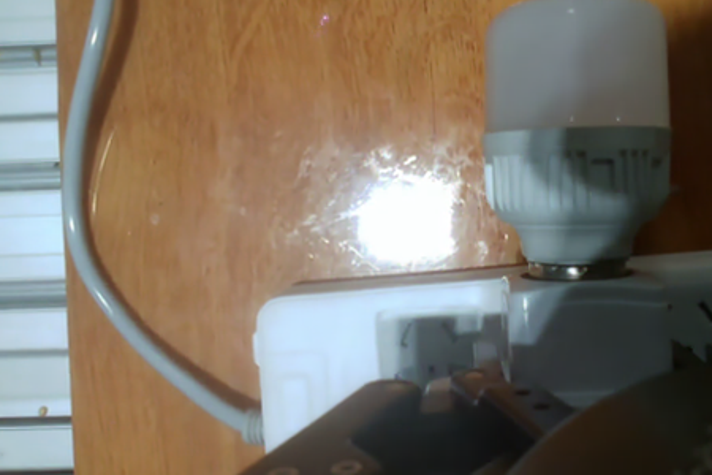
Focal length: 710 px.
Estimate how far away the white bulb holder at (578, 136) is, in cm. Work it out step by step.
True size ≈ 4.6 cm
Edge pixels: (488, 129), (670, 129)
Size in the image = 670 - 488 = 182 px
Distance = focal length * true size / size in the image = 710 * 4.6 / 182 = 17.9 cm
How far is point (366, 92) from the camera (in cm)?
26.8
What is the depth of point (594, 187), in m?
0.172
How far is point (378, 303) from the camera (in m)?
0.239
